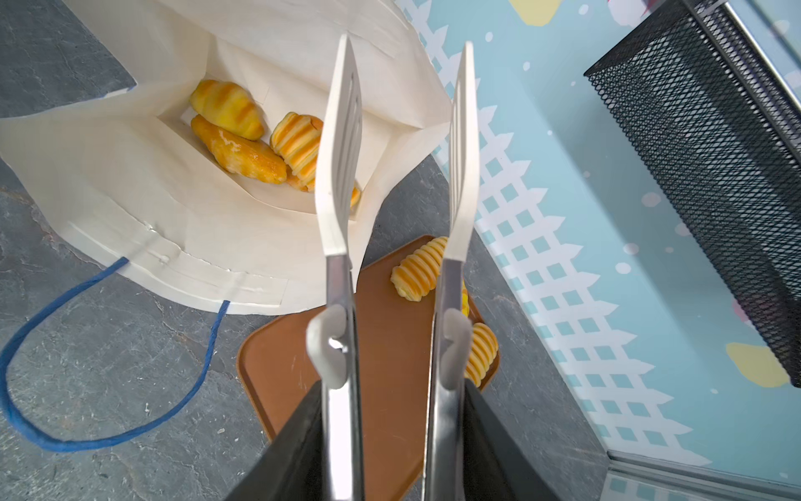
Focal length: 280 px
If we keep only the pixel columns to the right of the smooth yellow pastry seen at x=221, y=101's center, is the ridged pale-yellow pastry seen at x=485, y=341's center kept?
yes

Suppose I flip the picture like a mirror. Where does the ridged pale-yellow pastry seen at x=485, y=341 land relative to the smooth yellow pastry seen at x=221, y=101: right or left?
left

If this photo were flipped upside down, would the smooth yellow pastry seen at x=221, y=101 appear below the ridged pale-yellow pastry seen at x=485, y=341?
yes

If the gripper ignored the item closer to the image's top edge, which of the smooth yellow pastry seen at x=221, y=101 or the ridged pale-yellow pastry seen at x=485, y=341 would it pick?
the ridged pale-yellow pastry

